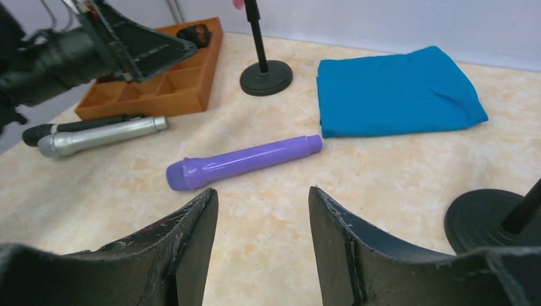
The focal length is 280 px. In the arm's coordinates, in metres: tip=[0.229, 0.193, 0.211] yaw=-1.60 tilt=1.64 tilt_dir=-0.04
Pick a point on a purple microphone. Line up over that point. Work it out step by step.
Purple microphone: at (192, 172)
Spot straight below the gripper: (296, 304)
Gap right in the picture ≈ -0.133 m
Gap up in the picture ≈ 0.164 m
Picture right, in the arm's axes = (cos(yaw), sin(yaw)) = (cos(-1.60), sin(-1.60)) = (-0.029, -1.000)
Picture up, in the arm's axes = (-sin(yaw), cos(yaw)) = (1.000, -0.029)
Move = gap right × picture right + gap up × picture up = -0.133 × (-0.029, -1.000) + 0.164 × (1.000, -0.029) = (0.168, 0.128) m
New position = tip + move = (0.229, 0.193) + (0.168, 0.128) = (0.397, 0.321) m
Length of the move = √(0.168² + 0.128²) = 0.211 m
Lined up to begin with (within 0.02 m)? 0.211 ≥ 0.02, so no
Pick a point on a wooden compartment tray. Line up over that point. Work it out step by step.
Wooden compartment tray: at (173, 95)
Spot straight below the gripper: (296, 304)
Gap right in the picture ≈ -0.203 m
Gap up in the picture ≈ 0.354 m
Picture right, in the arm's axes = (cos(yaw), sin(yaw)) = (cos(-1.60), sin(-1.60)) = (-0.029, -1.000)
Picture up, in the arm's axes = (-sin(yaw), cos(yaw)) = (1.000, -0.029)
Move = gap right × picture right + gap up × picture up = -0.203 × (-0.029, -1.000) + 0.354 × (1.000, -0.029) = (0.360, 0.193) m
New position = tip + move = (0.229, 0.193) + (0.360, 0.193) = (0.589, 0.386) m
Length of the move = √(0.360² + 0.193²) = 0.408 m
Lined up to begin with (within 0.02 m)? 0.408 ≥ 0.02, so no
